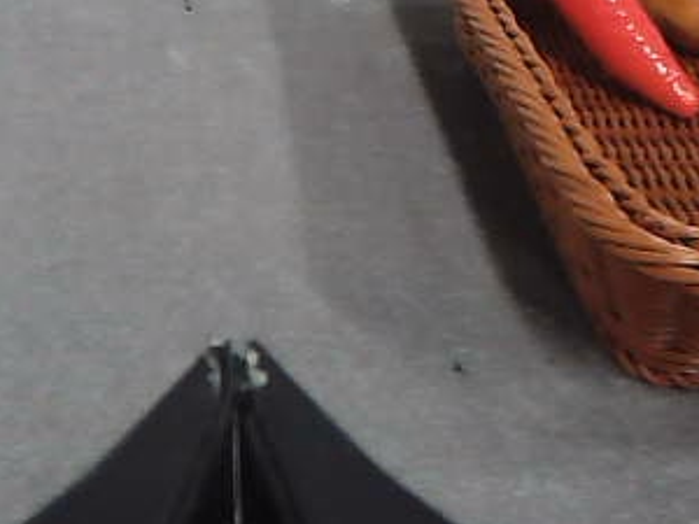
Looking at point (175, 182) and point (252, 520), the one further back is point (175, 182).
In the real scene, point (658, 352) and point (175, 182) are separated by 0.166 m, point to point.
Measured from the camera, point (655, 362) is 0.310 m away.
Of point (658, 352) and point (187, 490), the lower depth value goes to point (187, 490).
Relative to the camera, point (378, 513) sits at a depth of 0.092 m.
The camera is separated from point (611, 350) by 0.320 m.
